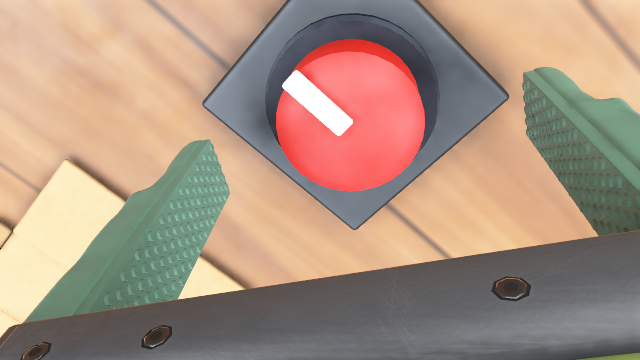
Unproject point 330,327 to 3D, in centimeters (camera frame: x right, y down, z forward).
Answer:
(0.1, 2.0, 6.8)

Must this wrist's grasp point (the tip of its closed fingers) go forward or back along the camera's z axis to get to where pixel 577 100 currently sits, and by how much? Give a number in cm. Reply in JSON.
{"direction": "back", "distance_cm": 4.8}

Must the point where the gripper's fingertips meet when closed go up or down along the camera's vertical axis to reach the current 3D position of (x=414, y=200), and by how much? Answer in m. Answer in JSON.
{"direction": "down", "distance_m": 0.025}

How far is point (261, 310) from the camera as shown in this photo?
7.5 cm

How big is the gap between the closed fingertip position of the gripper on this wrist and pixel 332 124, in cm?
1.2

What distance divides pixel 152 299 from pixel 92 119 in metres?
0.14

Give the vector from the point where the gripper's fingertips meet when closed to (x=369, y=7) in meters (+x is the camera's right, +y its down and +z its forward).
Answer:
(0.003, -0.052, 0.015)

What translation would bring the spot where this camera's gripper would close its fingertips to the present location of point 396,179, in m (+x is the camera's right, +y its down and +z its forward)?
(0.019, 0.015, 0.048)

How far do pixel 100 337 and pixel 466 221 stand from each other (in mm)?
206

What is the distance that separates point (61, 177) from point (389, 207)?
16.4 centimetres

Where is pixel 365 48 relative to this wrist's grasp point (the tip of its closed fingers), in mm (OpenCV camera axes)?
(1, -32, 1)

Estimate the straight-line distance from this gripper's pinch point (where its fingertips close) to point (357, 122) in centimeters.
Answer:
0.7

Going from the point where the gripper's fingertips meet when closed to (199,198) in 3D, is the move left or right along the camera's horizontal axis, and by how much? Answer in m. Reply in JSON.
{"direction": "left", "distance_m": 0.056}

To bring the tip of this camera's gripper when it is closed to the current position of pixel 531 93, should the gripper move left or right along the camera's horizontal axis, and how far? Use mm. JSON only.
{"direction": "right", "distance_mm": 50}

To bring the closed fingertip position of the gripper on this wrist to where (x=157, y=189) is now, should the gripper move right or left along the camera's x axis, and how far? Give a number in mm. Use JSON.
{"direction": "left", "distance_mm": 65}

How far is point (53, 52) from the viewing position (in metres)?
0.23

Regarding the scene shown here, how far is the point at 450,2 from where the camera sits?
0.683ft

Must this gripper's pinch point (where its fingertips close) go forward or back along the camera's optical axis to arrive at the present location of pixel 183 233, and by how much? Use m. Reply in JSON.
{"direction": "back", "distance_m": 0.029}

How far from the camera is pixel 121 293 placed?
0.12 meters

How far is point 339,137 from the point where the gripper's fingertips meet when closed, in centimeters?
1.1
